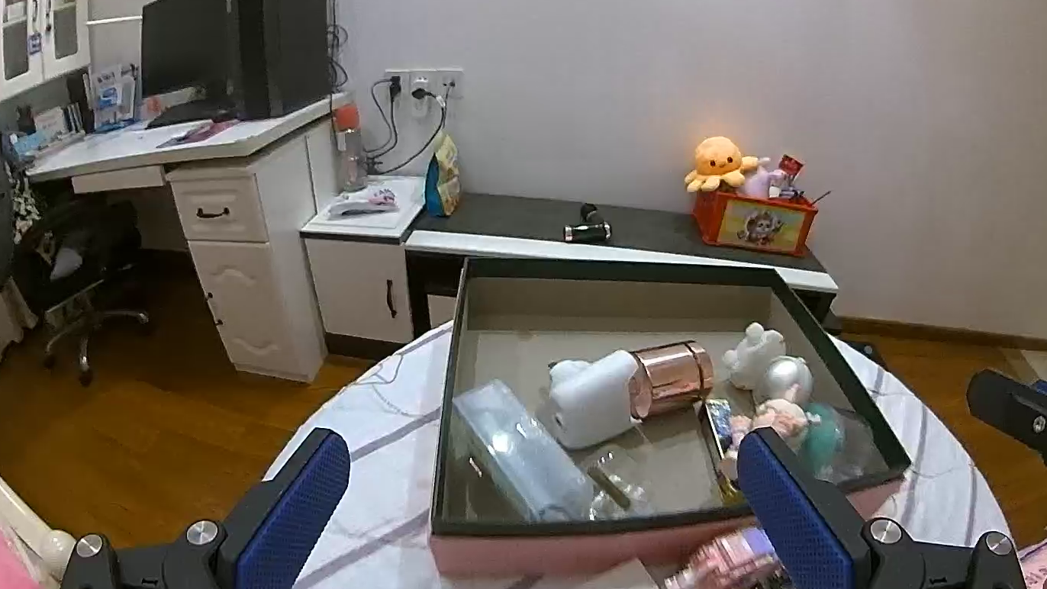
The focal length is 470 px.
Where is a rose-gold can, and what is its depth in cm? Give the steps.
Position in the image: (671, 378)
Edges: (664, 345), (675, 409)
Apparent span = sqrt((675 - 664)^2 + (409 - 345)^2) = 65 px
True span: about 4.4 cm
Distance = focal length * true span / apparent span = 470 * 4.4 / 65 = 31.8 cm
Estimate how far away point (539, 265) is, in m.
0.381
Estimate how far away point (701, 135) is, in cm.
129.2
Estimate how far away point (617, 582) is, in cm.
19.8
